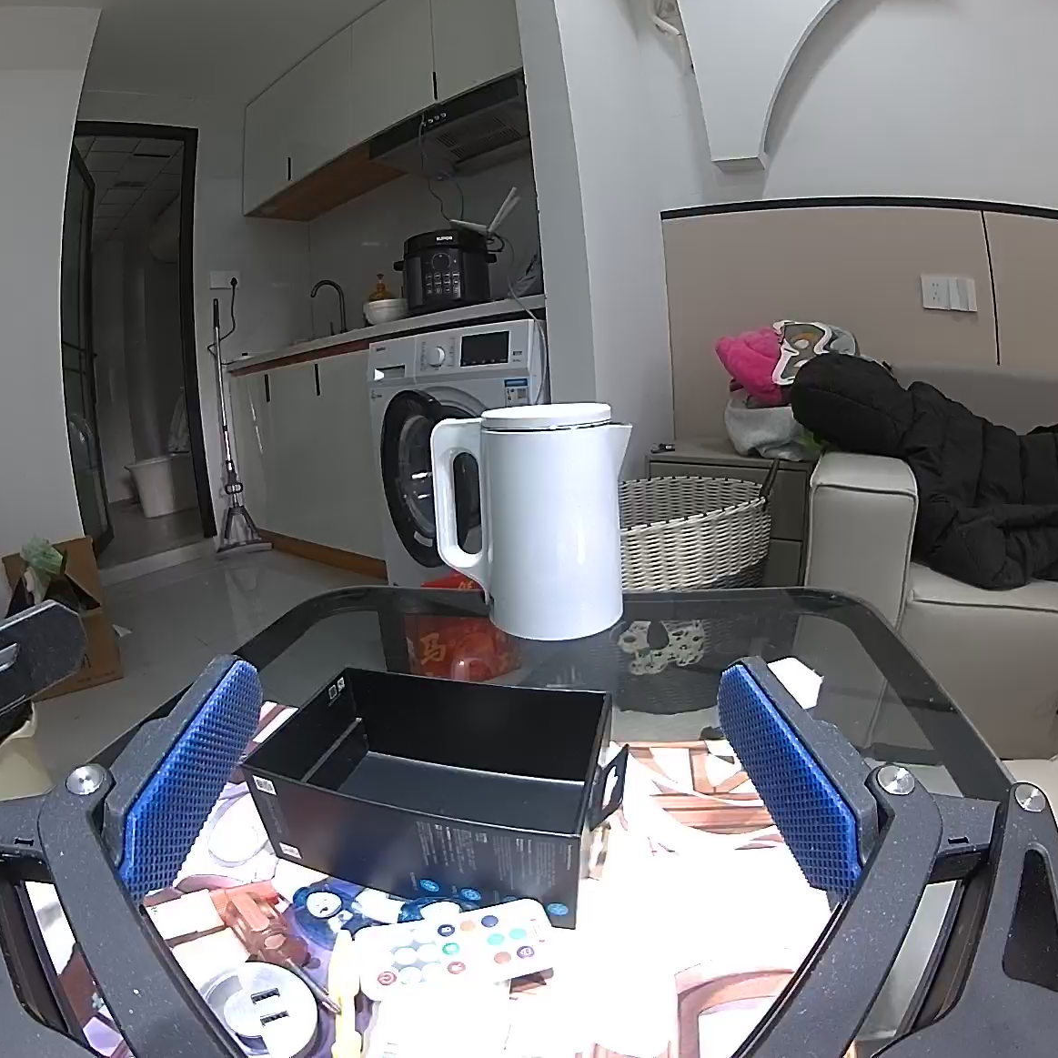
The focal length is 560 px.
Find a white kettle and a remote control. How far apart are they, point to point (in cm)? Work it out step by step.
White kettle: pixel (547, 563), depth ≈ 53.2 cm
Remote control: pixel (491, 944), depth ≈ 18.5 cm
Difference across the image ≈ 14.4 cm
Depth difference = 53.2 − 18.5 = 34.7 cm
Total distance = √(difference across the image² + depth difference²) = √(14.4² + 34.7²) = 37.6 cm
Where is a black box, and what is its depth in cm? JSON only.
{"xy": [396, 784], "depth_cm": 33.0}
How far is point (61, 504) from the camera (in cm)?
139.6
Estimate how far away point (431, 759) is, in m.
0.347
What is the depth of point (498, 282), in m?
1.751
